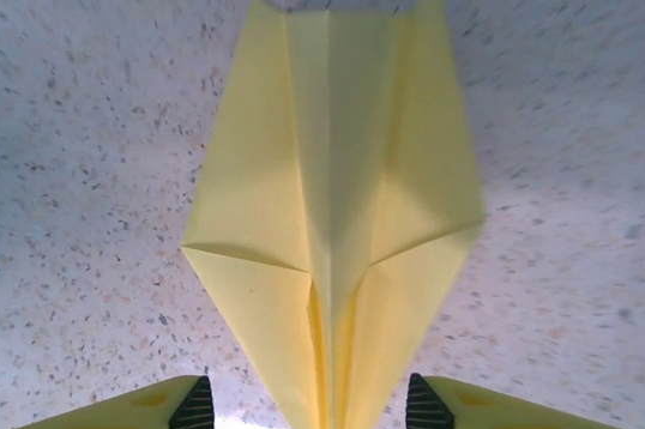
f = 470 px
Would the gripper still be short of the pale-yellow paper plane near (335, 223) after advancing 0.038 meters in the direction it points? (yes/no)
yes
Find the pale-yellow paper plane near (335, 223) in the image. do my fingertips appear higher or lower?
lower
